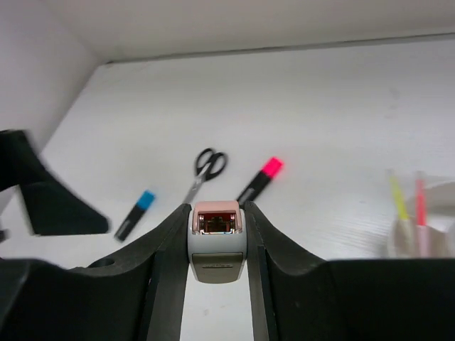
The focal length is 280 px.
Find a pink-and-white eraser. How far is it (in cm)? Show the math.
Pixel: (217, 241)
Edges: (187, 242), (246, 242)
Size in the image = 246 - 187 = 59 px
True size ≈ 1.9 cm
Distance from the camera = focal length × true size / size in the image = 280 × 1.9 / 59 = 9.0 cm
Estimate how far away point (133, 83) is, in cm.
77.0
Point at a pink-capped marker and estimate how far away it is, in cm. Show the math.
Pixel: (261, 178)
Edges: (242, 204), (279, 159)
Size in the image = √((279 - 242)² + (204 - 159)²) = 58 px
True size ≈ 9.7 cm
Distance from the camera = focal length × true size / size in the image = 280 × 9.7 / 58 = 46.8 cm
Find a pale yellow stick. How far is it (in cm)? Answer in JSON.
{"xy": [398, 199], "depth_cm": 29.1}
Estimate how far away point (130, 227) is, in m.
0.523
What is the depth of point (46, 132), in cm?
81.1
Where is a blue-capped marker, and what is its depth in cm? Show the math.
Pixel: (136, 214)
Edges: (118, 239), (151, 192)
Size in the image = √((151 - 118)² + (239 - 192)²) = 57 px
True size ≈ 10.5 cm
Distance from the camera = focal length × true size / size in the image = 280 × 10.5 / 57 = 51.6 cm
